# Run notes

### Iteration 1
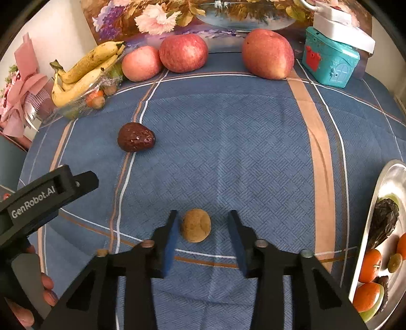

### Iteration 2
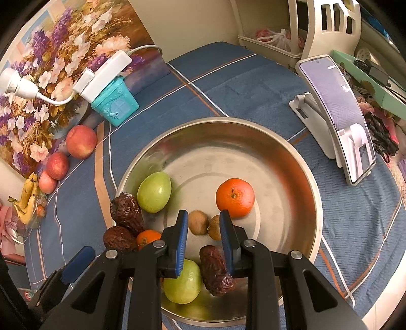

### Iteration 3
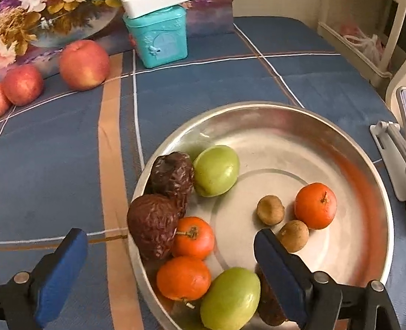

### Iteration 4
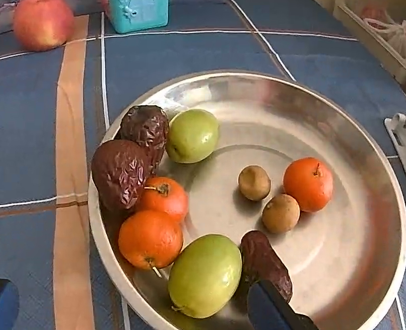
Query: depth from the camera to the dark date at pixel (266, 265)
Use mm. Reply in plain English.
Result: It's about 168 millimeters away.
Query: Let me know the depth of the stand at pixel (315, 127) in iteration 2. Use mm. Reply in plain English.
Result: The camera is 167 millimeters from the stand at pixel (315, 127) in iteration 2.
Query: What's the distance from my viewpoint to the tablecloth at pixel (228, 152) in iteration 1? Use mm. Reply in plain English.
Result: Close to 140 millimeters.
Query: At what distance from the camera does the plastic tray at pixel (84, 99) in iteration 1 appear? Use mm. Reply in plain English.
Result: Estimated at 189 millimeters.
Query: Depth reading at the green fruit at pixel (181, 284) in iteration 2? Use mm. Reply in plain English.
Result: It's about 115 millimeters away.
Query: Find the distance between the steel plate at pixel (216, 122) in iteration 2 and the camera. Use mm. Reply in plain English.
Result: The camera is 176 millimeters from the steel plate at pixel (216, 122) in iteration 2.
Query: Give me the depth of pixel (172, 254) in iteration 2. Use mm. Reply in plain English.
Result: Roughly 71 millimeters from the viewpoint.
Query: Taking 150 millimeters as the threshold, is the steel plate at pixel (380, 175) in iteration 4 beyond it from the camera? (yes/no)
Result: yes
